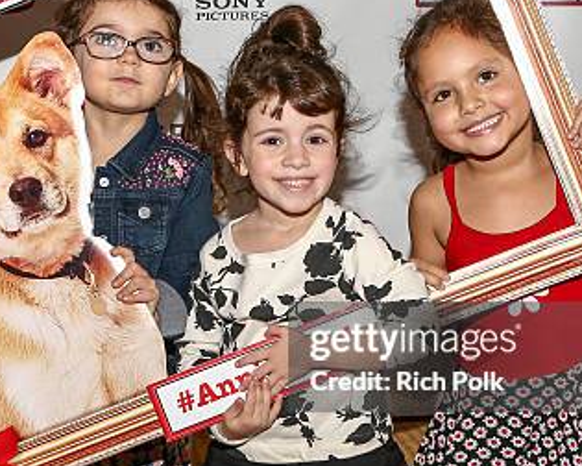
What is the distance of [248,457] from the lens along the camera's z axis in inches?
78.3

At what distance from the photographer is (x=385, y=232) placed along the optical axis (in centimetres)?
294

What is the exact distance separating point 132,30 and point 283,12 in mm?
247

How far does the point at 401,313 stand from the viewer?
1933mm

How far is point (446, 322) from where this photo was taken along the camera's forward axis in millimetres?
1981

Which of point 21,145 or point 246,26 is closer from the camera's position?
point 21,145

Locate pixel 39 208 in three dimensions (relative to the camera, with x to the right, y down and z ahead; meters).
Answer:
(-0.37, -0.04, 1.93)

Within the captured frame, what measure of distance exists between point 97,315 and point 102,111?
310mm

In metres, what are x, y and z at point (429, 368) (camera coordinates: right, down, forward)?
(0.22, 0.21, 2.12)

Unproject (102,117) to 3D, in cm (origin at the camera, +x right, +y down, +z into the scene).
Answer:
(-29, -18, 202)

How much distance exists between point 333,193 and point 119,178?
89 cm

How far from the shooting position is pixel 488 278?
195cm

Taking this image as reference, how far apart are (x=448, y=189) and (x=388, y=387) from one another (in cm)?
33

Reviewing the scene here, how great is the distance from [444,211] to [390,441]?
37 cm

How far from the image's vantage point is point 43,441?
1944mm

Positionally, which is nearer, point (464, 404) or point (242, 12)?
point (464, 404)

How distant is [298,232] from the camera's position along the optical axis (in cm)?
196

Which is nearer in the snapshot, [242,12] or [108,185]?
[108,185]

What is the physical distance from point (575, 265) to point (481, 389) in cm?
26

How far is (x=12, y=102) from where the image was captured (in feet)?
6.30

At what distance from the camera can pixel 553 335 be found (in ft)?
6.79
